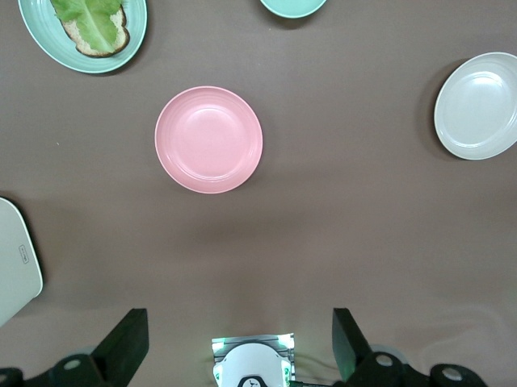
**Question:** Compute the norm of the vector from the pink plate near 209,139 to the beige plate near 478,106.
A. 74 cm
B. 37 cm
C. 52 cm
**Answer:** C

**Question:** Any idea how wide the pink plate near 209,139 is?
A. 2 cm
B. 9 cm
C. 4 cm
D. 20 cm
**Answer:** D

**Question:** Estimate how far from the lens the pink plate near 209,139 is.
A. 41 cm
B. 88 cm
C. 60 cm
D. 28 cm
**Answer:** C

